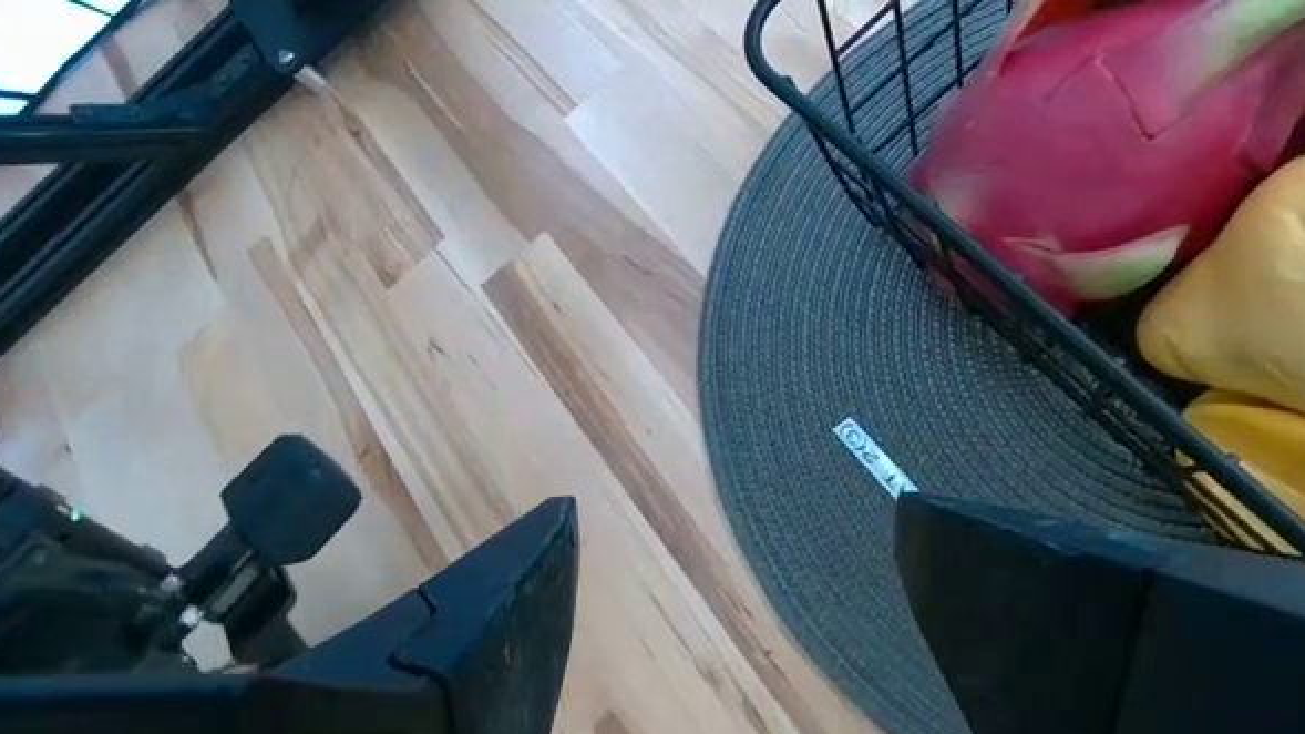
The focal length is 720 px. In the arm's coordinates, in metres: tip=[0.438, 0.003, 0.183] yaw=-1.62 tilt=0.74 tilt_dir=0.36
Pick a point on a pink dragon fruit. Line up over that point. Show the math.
Pink dragon fruit: pixel (1131, 109)
Spot straight below the gripper: (868, 591)
Error right in the image ≈ 0.089 m
Error up in the image ≈ 0.120 m
Image right, in the arm's axes = (cos(yaw), sin(yaw)) = (cos(-1.62), sin(-1.62)) = (-0.049, -0.999)
Image up, in the arm's axes = (-sin(yaw), cos(yaw)) = (0.999, -0.049)
Move = error right · image right + error up · image up = 0.089 · (-0.049, -0.999) + 0.120 · (0.999, -0.049) = (0.116, -0.095) m
Goal = tip + move = (0.438, 0.003) + (0.116, -0.095) = (0.554, -0.092) m
Distance to move = √(0.116² + (-0.095)²) = 0.150 m
Lined up already (within 0.02 m)? 0.150 ≥ 0.02, so no
